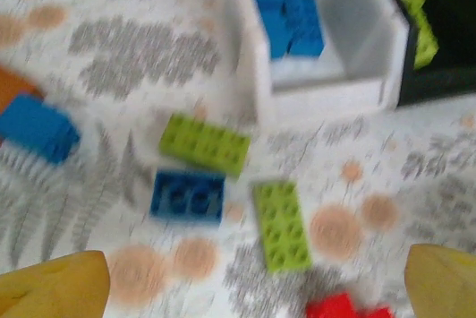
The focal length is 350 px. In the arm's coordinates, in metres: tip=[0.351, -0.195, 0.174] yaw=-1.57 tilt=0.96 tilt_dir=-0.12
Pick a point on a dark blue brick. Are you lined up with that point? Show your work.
Dark blue brick: at (186, 195)
Spot straight below the gripper: (215, 302)
Gap right in the image ~ -0.024 m
Gap up in the image ~ 0.067 m
Image right, in the arm's axes = (cos(yaw), sin(yaw)) = (cos(-1.57), sin(-1.57)) = (0.001, -1.000)
Image up, in the arm's axes = (-sin(yaw), cos(yaw)) = (1.000, 0.001)
Move = gap right * image right + gap up * image up = -0.024 * (0.001, -1.000) + 0.067 * (1.000, 0.001) = (0.067, 0.024) m
New position = tip + move = (0.351, -0.195) + (0.067, 0.024) = (0.418, -0.171) m
Length of the move = sqrt(0.067**2 + 0.024**2) = 0.071 m
Lined up (within 0.02 m)? 0.071 >= 0.02, so no
